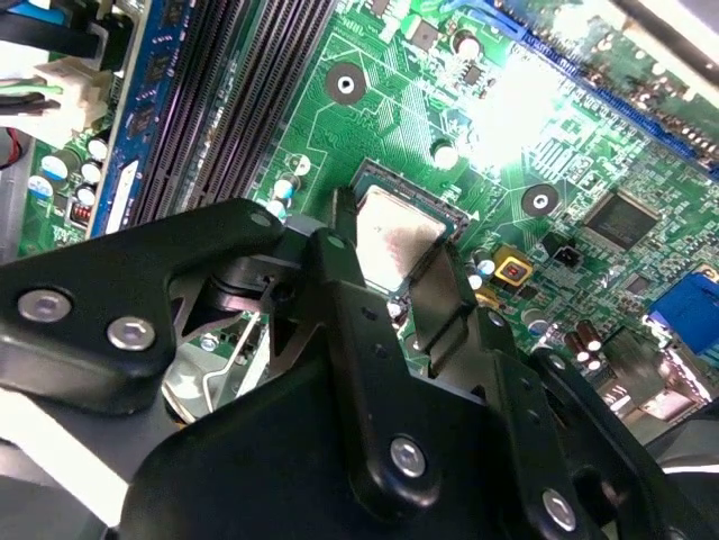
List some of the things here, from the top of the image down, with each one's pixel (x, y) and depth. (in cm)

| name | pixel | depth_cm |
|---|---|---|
| green expansion card | [620, 57] | 7.5 |
| blue RAM stick | [147, 93] | 11.5 |
| white plastic cable connector | [83, 99] | 11.9 |
| green expansion card | [602, 219] | 15.4 |
| white plastic cable connector | [24, 423] | 6.0 |

